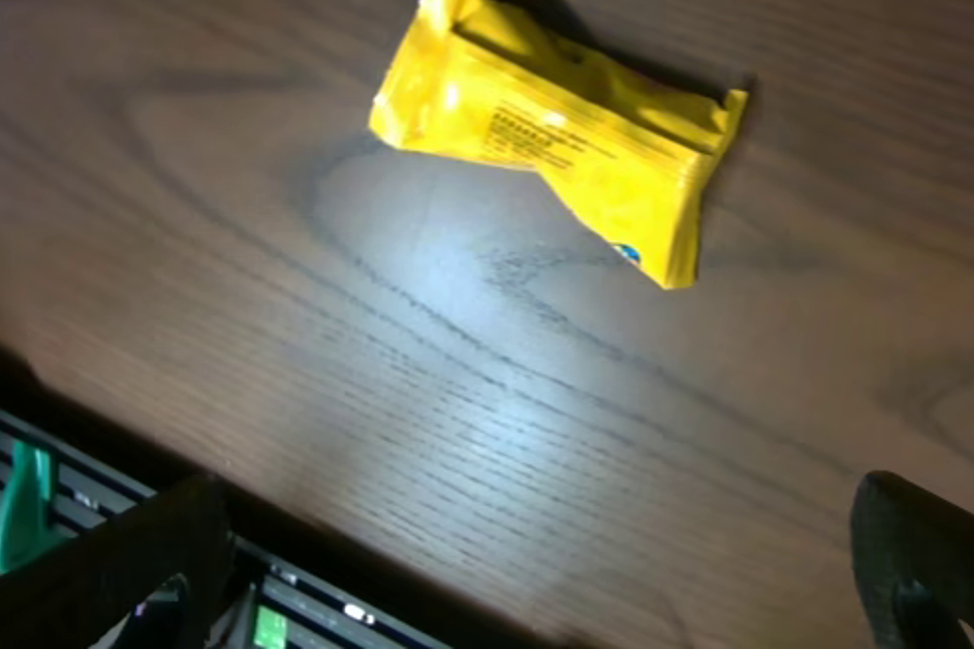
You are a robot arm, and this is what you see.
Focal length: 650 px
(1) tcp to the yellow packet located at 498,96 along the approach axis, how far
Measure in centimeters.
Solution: approximately 12.5 cm
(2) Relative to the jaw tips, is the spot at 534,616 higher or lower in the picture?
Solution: lower
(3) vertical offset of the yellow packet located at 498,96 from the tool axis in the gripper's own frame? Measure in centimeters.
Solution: up by 4.4 cm
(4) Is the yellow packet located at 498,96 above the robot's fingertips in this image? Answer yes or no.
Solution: yes
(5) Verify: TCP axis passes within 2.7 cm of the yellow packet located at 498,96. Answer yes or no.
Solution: no
